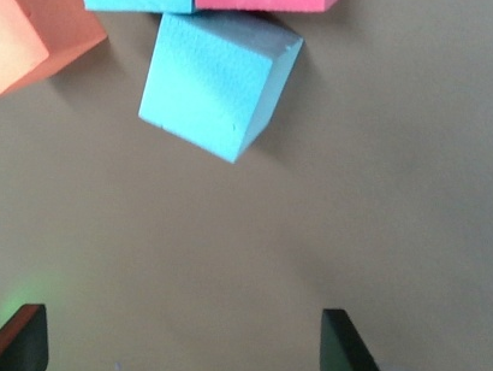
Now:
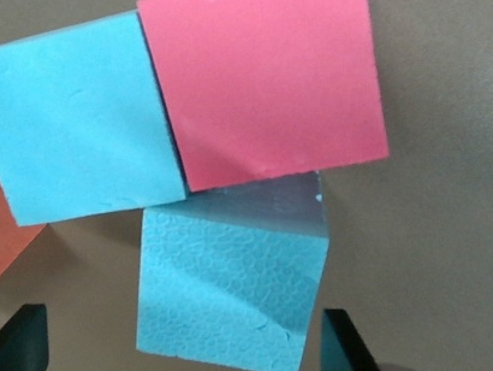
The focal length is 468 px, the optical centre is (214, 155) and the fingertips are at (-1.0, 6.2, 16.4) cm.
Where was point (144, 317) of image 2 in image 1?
[147, 91]
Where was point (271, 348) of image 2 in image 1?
[221, 133]
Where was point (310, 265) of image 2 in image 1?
[257, 77]
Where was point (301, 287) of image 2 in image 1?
[249, 92]
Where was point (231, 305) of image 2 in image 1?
[203, 95]
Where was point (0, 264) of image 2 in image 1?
[70, 46]
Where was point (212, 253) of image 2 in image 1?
[198, 54]
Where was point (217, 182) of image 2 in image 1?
[212, 3]
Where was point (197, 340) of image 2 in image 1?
[176, 116]
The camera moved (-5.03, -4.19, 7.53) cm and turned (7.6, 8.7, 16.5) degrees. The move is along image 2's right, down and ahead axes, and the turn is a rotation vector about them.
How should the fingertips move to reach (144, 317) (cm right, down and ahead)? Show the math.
In image 1: (147, 91)
Lens distortion: small
With the camera's turn undone = (147, 91) rotated by (-7.6, -8.7, -16.5) degrees = (67, 184)
Shift in y = 184 - 317 = -133 px
Pixels from centre = 184 - 155 = 29 px
Depth = (focal length · move down - pixels from centre · move ahead) / shift = (468 · (-4.19) - 29 · 7.53) / (-133) = (-1960.92 - 218.37) / (-133) = -2179.29 / (-133) = 16.4 cm
Right of the camera = (x - centre x) · depth / focal length = (144 - 214) · 16.4 / 468 = -2.5 cm
Down from the camera = (y - centre y) · depth / focal length = (317 - 155) · 16.4 / 468 = 5.7 cm
Offset = (right, down, depth) - fingertips = (-2.5, 5.7, 16.4) - (-1.0, 6.2, 16.4) = (-1.5, -0.5, 0.0) cm
Would the fingertips close on that exact spot? yes
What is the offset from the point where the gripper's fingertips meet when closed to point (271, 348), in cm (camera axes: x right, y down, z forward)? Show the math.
In image 1: (221, 133)
Lens distortion: small
With the camera's turn undone = (221, 133) rotated by (-7.6, -8.7, -16.5) degrees = (153, 204)
Shift in y = 204 - 348 = -144 px
Pixels from centre = 204 - 155 = 49 px
Depth = (focal length · move down - pixels from centre · move ahead) / shift = (468 · (-4.19) - 49 · 7.53) / (-144) = (-1960.92 - 368.97) / (-144) = -2329.89 / (-144) = 16.2 cm
Right of the camera = (x - centre x) · depth / focal length = (271 - 214) · 16.2 / 468 = 2.0 cm
Down from the camera = (y - centre y) · depth / focal length = (348 - 155) · 16.2 / 468 = 6.7 cm
Offset = (right, down, depth) - fingertips = (2.0, 6.7, 16.2) - (-1.0, 6.2, 16.4) = (3.0, 0.5, -0.2) cm
Would the fingertips close on that exact spot? maybe
